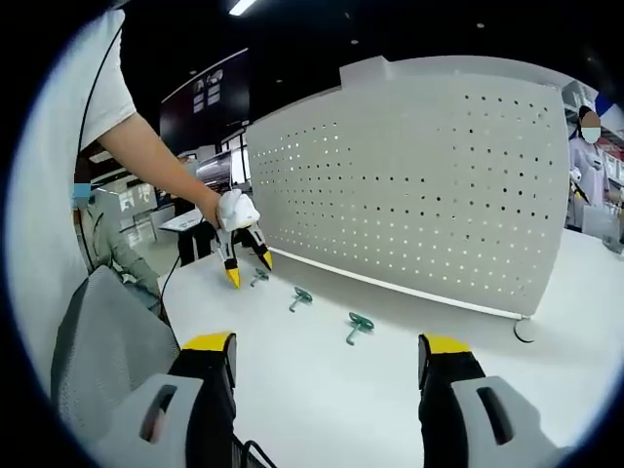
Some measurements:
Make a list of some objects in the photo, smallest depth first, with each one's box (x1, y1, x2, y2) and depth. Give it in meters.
white pegboard: [248, 75, 568, 316]; 0.253 m
green pegboard hook: [346, 312, 374, 345]; 0.292 m
green pegboard hook: [289, 287, 313, 312]; 0.373 m
black display screen: [160, 52, 250, 154]; 0.610 m

